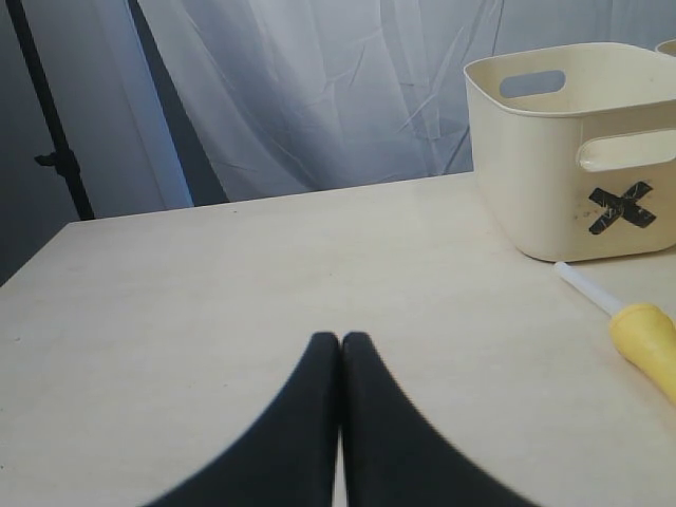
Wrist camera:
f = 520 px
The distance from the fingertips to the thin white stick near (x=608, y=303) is 0.36 meters.
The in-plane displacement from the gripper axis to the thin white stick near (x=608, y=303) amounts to 0.21 meters to the right and 0.13 meters down.
